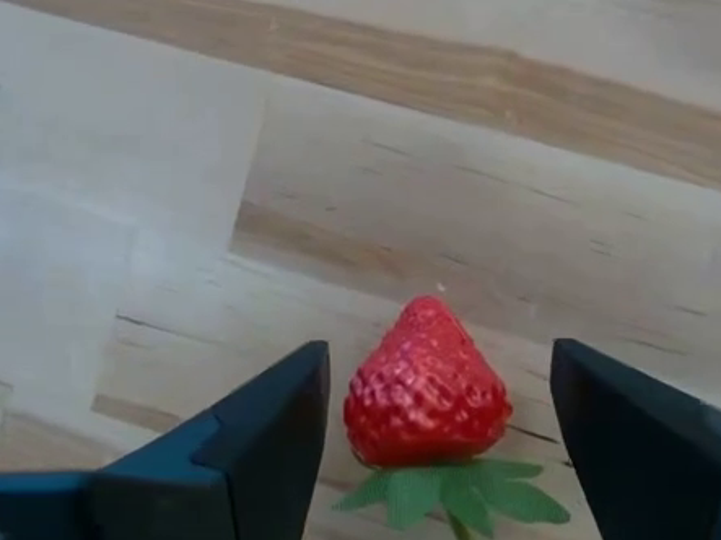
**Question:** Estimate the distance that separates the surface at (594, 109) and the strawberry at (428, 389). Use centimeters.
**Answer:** 7.3 cm

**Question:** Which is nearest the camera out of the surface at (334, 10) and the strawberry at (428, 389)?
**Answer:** the strawberry at (428, 389)

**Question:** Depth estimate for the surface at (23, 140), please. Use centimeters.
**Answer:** 13.4 cm

